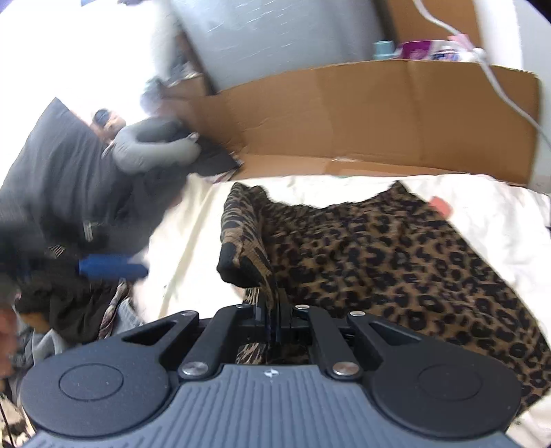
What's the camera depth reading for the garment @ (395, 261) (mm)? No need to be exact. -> ~274 mm
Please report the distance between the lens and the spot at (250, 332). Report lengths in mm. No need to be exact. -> ~93 mm
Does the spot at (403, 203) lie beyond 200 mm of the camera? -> yep
